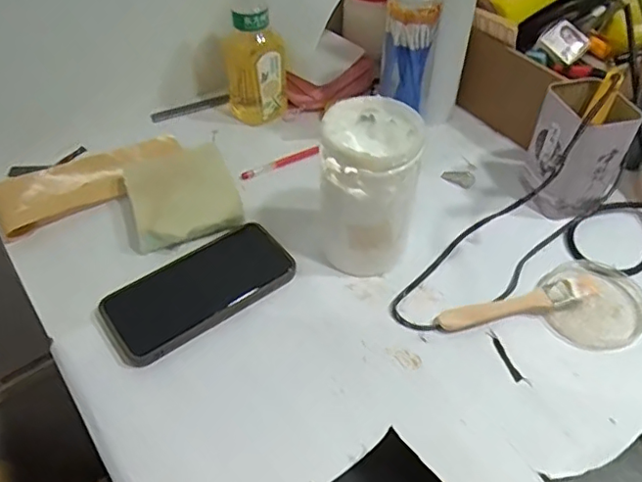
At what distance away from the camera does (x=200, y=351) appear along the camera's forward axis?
47.5 centimetres

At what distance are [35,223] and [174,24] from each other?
26.5cm

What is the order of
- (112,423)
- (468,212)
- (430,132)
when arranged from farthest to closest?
1. (430,132)
2. (468,212)
3. (112,423)

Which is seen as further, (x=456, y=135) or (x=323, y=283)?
(x=456, y=135)

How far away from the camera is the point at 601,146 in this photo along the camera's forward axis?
0.511 meters

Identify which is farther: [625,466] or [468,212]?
[468,212]

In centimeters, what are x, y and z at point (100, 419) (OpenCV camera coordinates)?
(-17.7, 14.3, 45.0)

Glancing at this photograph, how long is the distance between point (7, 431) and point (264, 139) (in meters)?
0.597

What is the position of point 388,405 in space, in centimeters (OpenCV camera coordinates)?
(5.1, 12.5, 43.0)

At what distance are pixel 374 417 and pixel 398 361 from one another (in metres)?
0.053

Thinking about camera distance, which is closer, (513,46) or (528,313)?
(528,313)

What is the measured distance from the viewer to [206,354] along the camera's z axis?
0.475 metres

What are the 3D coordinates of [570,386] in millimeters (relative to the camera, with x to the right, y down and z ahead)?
(197, 115, 445)

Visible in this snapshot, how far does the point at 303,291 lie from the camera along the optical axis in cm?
50.4

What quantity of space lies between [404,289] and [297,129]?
26.0 cm

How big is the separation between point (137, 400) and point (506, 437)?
11.42 inches

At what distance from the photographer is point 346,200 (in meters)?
0.464

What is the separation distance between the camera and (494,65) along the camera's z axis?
0.628m

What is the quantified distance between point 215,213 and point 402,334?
0.214 metres

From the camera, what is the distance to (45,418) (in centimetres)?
85.2

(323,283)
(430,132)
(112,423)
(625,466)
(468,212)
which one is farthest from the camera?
(430,132)

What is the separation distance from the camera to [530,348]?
1.526 ft

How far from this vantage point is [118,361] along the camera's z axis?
0.460m
